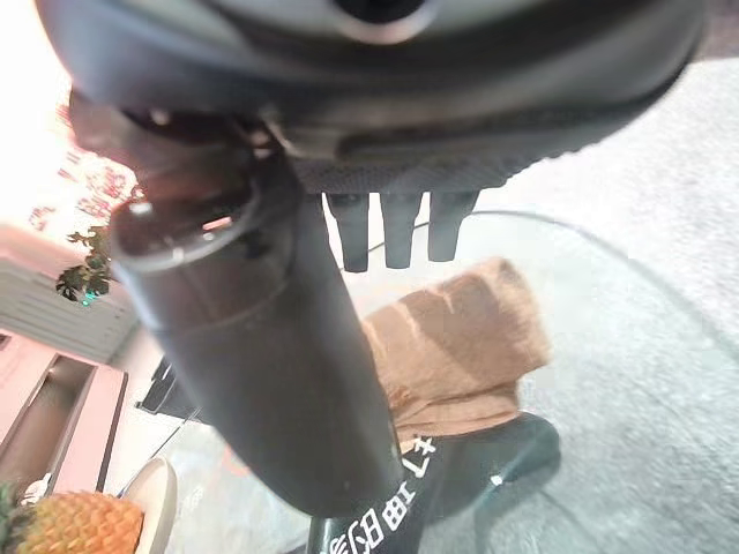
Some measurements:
please estimate depth for pixel (x=245, y=334)

6.3cm, roughly.

Depth estimate for pixel (x=266, y=298), please.

The camera is 6.2cm from pixel (x=266, y=298).

What's the depth of pixel (x=350, y=184) in this frame?

Roughly 6.8cm from the viewpoint.

